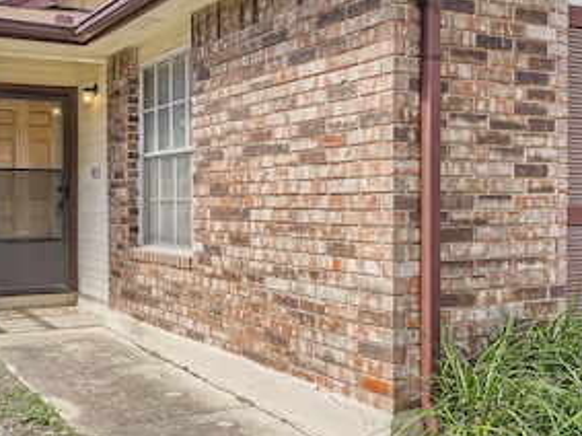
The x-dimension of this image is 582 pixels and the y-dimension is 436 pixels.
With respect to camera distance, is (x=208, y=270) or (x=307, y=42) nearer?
(x=307, y=42)

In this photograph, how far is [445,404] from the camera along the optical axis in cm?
373

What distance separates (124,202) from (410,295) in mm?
3790

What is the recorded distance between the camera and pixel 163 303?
245 inches

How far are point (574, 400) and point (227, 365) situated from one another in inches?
94.6

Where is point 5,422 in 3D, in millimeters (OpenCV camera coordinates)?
(-1730, 1239, 4401)

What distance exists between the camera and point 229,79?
17.4ft

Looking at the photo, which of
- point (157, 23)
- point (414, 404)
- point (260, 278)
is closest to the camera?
point (414, 404)

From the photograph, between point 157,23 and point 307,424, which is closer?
point 307,424

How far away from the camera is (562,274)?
4.48 meters

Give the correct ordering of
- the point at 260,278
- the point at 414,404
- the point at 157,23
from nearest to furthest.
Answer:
the point at 414,404
the point at 260,278
the point at 157,23

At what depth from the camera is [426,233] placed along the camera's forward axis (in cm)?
382

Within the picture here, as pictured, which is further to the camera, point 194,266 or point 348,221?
point 194,266

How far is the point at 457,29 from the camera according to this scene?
4059 millimetres

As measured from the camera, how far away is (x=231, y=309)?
526cm

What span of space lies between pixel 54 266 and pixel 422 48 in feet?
19.0

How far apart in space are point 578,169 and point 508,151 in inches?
27.6

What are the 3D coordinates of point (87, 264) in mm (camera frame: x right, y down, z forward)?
(-2198, 500, 7938)

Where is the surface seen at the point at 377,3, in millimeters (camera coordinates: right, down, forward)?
(427, -1090, 3908)

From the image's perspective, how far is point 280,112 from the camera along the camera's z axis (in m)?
4.74

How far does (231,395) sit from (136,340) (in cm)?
181

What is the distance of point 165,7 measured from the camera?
5.61 m

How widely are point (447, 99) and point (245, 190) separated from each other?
1614 mm
